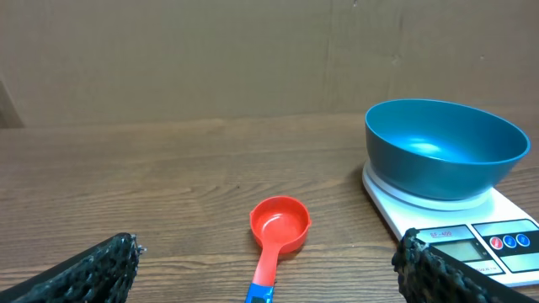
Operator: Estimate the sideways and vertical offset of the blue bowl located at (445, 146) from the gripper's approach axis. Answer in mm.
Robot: Aligning the claw with the blue bowl located at (445, 146) in the tool frame takes 247mm to the right and 89mm down.
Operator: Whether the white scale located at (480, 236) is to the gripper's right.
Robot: Yes.
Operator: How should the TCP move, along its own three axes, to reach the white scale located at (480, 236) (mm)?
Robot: Move 218mm to the right, 129mm down and 144mm forward.
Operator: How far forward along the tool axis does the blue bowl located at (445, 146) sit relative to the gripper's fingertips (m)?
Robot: Roughly 0.277m.
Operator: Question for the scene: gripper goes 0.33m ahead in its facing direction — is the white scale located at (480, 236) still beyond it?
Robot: No.
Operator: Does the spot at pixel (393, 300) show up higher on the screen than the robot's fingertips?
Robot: No.
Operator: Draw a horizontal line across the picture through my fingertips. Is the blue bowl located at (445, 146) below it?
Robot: No.
